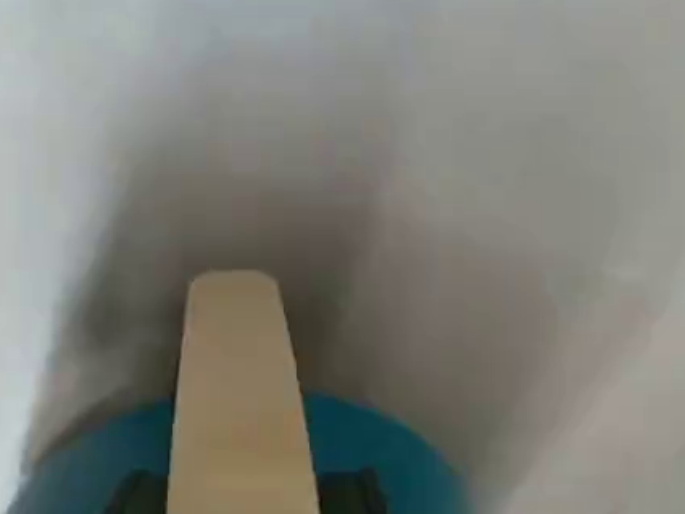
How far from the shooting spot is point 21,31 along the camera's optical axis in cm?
20.1

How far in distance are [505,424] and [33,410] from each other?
21.9cm

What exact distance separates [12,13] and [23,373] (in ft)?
0.454

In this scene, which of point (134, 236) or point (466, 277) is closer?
point (134, 236)

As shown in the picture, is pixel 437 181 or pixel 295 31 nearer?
pixel 295 31

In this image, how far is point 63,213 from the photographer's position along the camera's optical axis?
22.5cm

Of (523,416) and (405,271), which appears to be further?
(523,416)

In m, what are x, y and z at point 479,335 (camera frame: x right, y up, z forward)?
(0.061, -0.036, 0.283)

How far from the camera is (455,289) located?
27.1 centimetres

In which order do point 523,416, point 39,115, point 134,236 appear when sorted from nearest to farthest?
point 39,115 < point 134,236 < point 523,416

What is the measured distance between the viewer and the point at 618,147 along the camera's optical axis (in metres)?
0.260

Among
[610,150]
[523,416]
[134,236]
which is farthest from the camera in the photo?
[523,416]

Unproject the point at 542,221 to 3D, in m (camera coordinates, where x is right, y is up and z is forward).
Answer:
(0.082, 0.014, 0.267)

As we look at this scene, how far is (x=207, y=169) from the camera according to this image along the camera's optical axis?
23.0 cm

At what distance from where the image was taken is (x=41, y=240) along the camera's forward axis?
0.228 metres

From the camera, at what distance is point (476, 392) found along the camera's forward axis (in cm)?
29.6

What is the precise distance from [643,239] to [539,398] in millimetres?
87

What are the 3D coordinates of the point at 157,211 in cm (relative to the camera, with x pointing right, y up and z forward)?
(-7.0, 1.7, 23.3)

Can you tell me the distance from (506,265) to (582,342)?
60 millimetres

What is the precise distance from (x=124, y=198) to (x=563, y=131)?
0.557 ft

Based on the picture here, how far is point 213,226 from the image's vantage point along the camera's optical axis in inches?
9.42

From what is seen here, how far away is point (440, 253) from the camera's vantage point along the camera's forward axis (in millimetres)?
263
